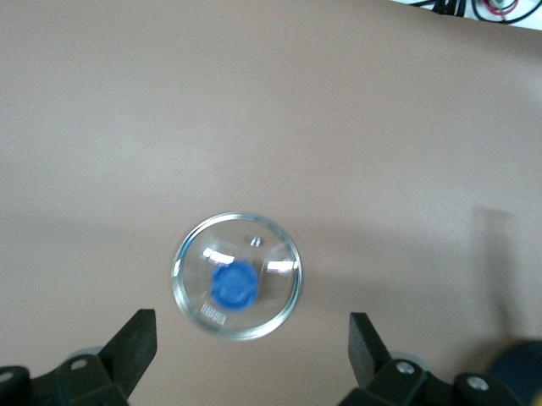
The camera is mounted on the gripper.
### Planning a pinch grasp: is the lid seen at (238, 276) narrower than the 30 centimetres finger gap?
yes

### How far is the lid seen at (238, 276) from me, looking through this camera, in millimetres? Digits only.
395

